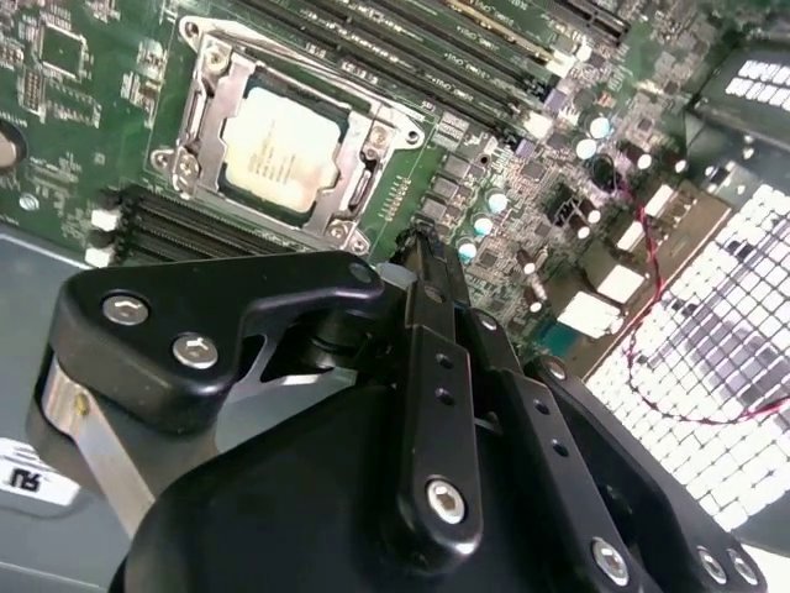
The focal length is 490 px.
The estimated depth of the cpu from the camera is 20.3 centimeters.
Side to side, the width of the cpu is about 4.9 centimeters.
